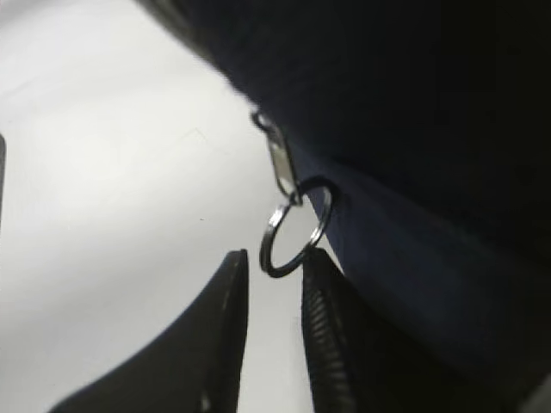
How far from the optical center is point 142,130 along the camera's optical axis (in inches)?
9.95

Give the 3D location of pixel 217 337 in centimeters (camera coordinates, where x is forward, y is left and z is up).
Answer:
(7.6, 1.1, -2.6)

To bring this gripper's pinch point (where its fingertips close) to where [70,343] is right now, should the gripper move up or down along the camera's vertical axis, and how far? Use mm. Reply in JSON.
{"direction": "down", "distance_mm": 40}

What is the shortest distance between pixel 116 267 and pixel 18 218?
3.24 inches

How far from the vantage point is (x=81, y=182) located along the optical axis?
240 mm

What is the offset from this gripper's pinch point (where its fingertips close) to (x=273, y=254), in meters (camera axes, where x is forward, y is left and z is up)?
(0.056, 0.001, -0.001)

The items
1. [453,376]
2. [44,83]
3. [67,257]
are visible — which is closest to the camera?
[453,376]

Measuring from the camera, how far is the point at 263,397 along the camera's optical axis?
0.14 m

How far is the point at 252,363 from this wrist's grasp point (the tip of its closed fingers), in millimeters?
50

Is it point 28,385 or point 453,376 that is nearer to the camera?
point 453,376

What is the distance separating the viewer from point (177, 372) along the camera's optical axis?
66 millimetres

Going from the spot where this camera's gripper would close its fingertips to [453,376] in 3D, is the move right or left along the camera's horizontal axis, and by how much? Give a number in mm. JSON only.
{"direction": "right", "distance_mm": 27}

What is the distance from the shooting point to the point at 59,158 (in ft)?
0.85

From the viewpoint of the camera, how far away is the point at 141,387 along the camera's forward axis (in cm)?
6.1

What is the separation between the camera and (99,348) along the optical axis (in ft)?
0.57

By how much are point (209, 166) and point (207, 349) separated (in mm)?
153

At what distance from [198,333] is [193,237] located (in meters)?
0.12

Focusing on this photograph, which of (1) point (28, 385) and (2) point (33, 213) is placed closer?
(1) point (28, 385)

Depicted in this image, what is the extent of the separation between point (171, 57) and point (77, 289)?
0.17 m

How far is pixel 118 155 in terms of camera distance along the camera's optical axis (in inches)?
9.65

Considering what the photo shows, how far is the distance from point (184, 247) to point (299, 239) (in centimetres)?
5.4

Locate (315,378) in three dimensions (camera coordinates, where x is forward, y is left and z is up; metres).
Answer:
(0.100, -0.009, -0.044)

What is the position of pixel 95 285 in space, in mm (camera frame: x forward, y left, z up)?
(195, 83, -44)

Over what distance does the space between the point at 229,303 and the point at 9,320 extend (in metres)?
0.16

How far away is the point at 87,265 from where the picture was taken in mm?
204

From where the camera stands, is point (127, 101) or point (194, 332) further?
point (127, 101)

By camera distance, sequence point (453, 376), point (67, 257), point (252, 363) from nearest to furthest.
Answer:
1. point (453, 376)
2. point (252, 363)
3. point (67, 257)
